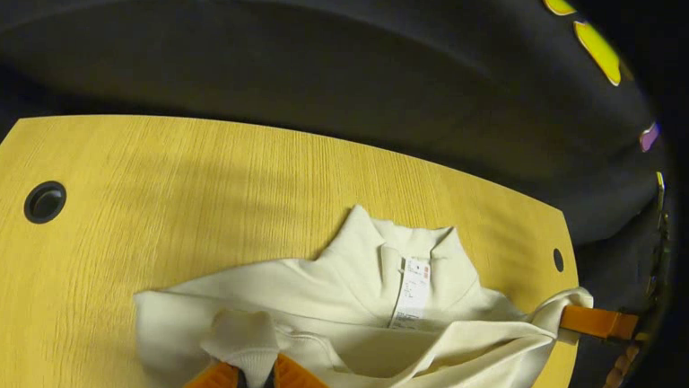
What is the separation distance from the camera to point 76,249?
0.581 feet

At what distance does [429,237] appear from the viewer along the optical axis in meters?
0.31

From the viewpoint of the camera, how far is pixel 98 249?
0.19 m

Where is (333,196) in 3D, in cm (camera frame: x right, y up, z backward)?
(-1.2, -0.3, -30.3)

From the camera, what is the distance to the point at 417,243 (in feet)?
1.00

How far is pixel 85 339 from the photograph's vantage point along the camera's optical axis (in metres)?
0.14

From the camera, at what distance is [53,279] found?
15.1 cm

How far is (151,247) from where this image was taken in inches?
8.26

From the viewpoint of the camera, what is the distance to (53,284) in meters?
0.15

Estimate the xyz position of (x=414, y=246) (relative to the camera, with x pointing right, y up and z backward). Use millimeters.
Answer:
(78, -60, -301)

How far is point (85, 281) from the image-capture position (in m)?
0.17
